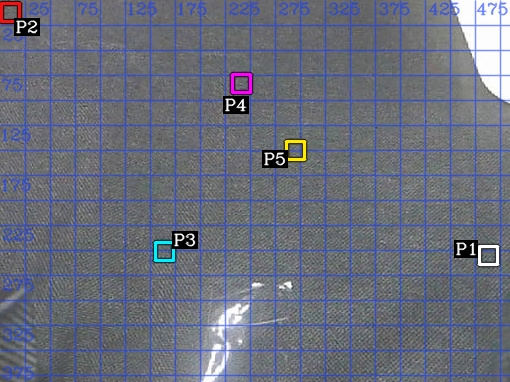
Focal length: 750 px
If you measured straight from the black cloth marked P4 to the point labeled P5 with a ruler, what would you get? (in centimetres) 5.7 cm
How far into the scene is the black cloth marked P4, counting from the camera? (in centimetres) 43.9 cm
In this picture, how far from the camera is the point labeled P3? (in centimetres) 37.7 cm
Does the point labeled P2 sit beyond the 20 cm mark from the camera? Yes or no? Yes
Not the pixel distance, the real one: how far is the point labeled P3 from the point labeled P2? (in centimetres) 19.9 cm
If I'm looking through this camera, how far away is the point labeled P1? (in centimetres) 37.6 cm
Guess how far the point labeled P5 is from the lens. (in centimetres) 41.2 cm
